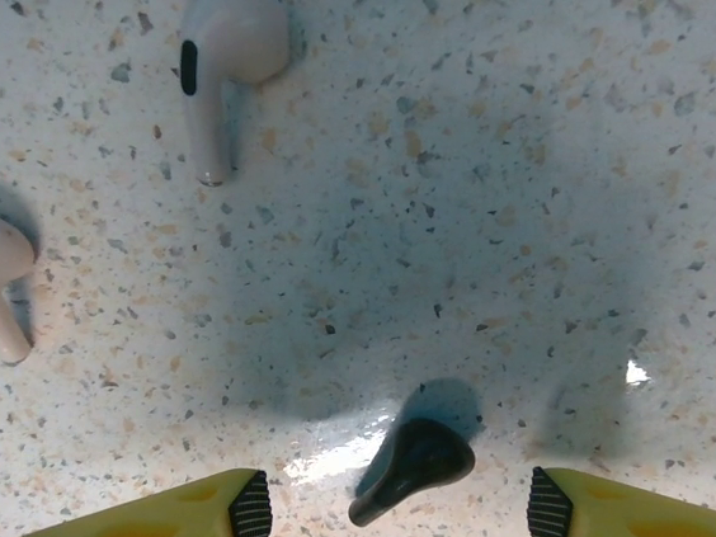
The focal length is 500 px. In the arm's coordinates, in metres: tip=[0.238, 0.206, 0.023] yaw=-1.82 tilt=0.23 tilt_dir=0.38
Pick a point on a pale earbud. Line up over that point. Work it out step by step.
Pale earbud: at (6, 250)
Going straight down, the gripper lands at: (401, 480)
Offset right in the image ~ -0.078 m
Offset up in the image ~ 0.045 m
Image right, in the arm's axes = (cos(yaw), sin(yaw)) = (cos(-1.82), sin(-1.82)) = (-0.247, -0.969)
Image up, in the arm's axes = (-sin(yaw), cos(yaw)) = (0.969, -0.247)
Move = offset right * image right + offset up * image up = -0.078 * (-0.247, -0.969) + 0.045 * (0.969, -0.247) = (0.063, 0.064) m
New position = tip + move = (0.238, 0.206) + (0.063, 0.064) = (0.301, 0.270) m
Length of the move = sqrt(0.063**2 + 0.064**2) = 0.090 m
Already lined up (within 0.02 m)? 0.090 >= 0.02, so no
